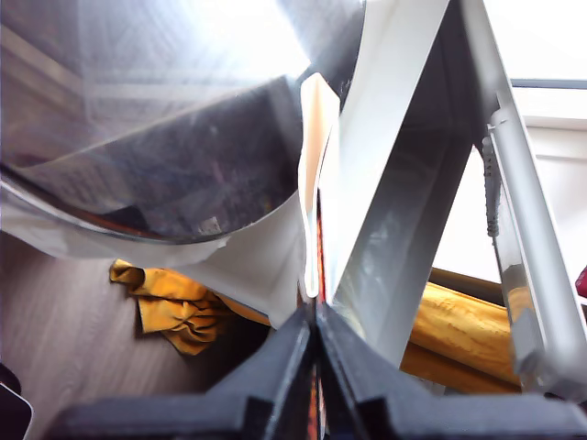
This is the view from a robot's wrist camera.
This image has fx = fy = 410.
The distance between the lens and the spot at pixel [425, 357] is 1213 mm.
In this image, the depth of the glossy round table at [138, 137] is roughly 159 mm.
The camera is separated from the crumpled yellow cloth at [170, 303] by 1082 mm.
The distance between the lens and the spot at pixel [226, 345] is 1342 mm.
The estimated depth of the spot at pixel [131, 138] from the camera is 157 mm.
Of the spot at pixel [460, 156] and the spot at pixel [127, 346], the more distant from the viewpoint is the spot at pixel [127, 346].
